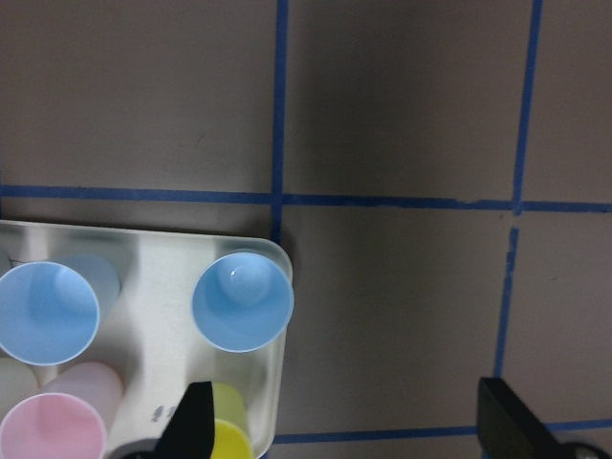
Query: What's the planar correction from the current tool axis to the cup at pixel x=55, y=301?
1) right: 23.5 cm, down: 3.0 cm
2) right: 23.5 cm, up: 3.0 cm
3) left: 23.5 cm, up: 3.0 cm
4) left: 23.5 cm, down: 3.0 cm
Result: 4)
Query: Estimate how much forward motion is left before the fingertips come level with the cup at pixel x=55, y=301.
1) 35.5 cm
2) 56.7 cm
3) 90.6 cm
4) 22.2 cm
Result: 4)
